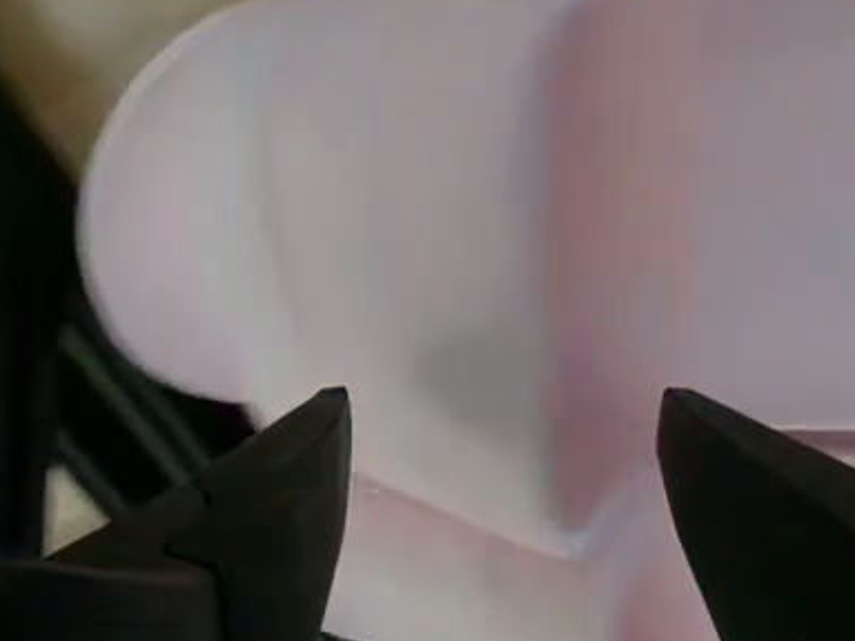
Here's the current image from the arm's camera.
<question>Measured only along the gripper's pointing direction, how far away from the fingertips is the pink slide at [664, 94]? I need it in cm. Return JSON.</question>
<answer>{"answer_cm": 3}</answer>
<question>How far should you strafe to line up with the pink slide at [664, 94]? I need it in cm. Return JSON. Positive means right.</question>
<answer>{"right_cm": 3}</answer>
